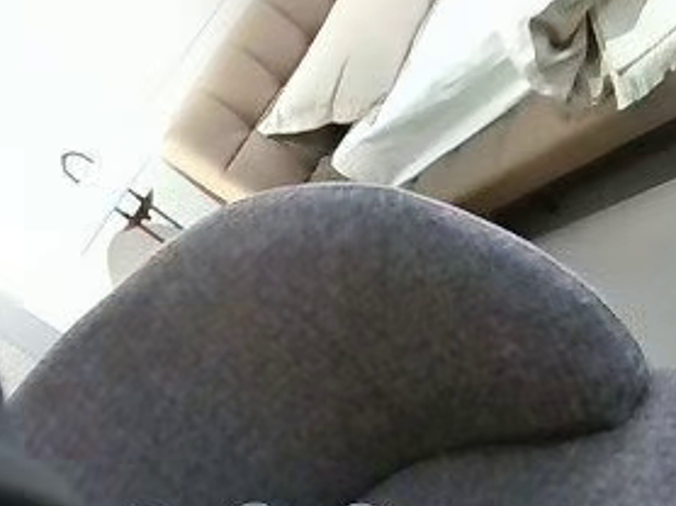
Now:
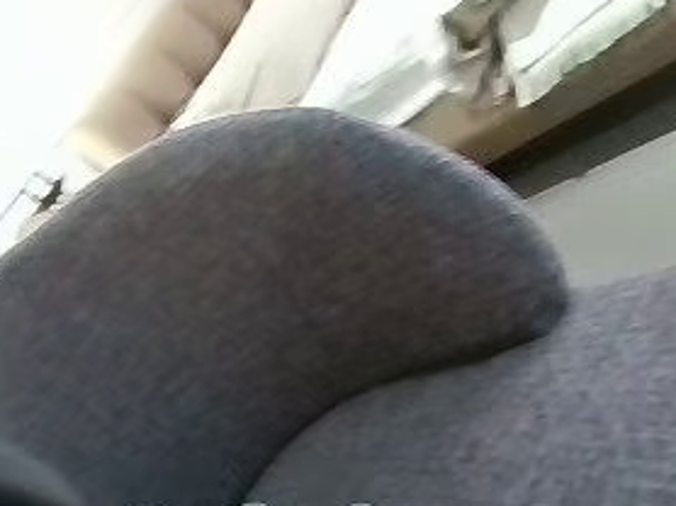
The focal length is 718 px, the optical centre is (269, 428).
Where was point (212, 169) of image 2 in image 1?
[272, 246]
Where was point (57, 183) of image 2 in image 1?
[145, 199]
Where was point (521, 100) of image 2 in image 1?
[620, 101]
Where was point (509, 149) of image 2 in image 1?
[607, 150]
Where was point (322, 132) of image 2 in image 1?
[382, 215]
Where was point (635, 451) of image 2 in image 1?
out of view
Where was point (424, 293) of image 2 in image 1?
[490, 376]
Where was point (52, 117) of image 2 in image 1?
[138, 129]
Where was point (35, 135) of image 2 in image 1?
[122, 148]
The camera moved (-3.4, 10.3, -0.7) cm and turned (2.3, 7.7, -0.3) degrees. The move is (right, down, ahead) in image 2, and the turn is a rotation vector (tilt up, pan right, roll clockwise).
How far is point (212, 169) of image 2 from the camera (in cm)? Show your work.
Same point in image 1: (272, 246)
Lens distortion: small
Without the rotation = (272, 246) rotated by (-2.3, -7.7, 0.3) degrees = (176, 275)
Disparity in y = 275 - 169 = 106 px
Pixels from centre = 275 - 428 = -153 px
Depth = (focal length * move down - pixels from centre * move ahead) / disparity = (718 * 10.3 - (-153) * (-0.7)) / 106 = (7395.4 - 107.1) / 106 = 7288.3 / 106 = 68.8 cm
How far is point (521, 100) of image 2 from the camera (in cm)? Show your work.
Same point in image 1: (620, 101)
Lens distortion: small
Without the rotation = (620, 101) rotated by (-2.3, -7.7, 0.3) degrees = (504, 153)
Disparity in y = 153 - 100 = 53 px
Pixels from centre = 153 - 428 = -275 px
Depth = (focal length * move down - pixels from centre * move ahead) / disparity = (718 * 10.3 - (-275) * (-0.7)) / 53 = (7395.4 - 192.5) / 53 = 7202.9 / 53 = 135.9 cm
